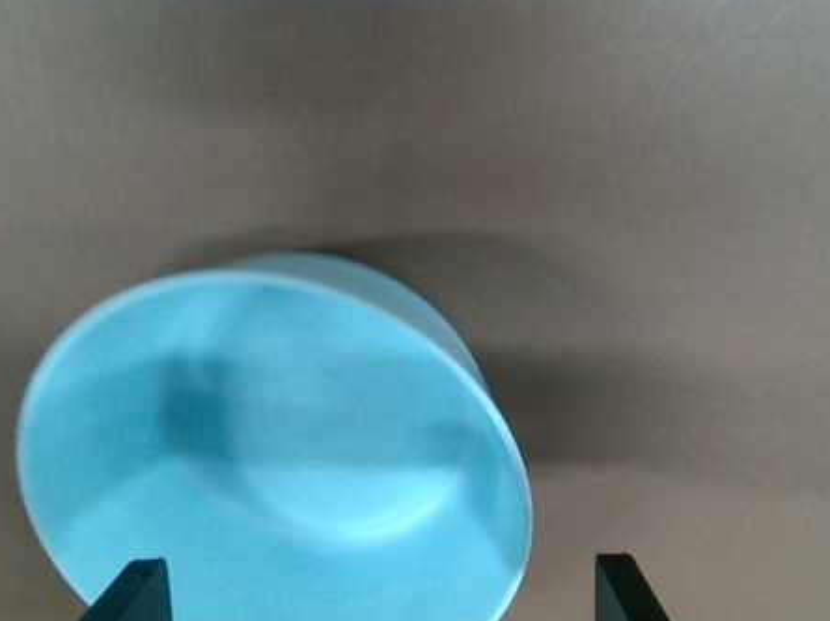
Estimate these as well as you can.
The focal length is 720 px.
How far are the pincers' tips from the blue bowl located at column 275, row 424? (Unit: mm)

63 millimeters

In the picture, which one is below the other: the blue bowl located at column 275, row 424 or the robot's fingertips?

the robot's fingertips

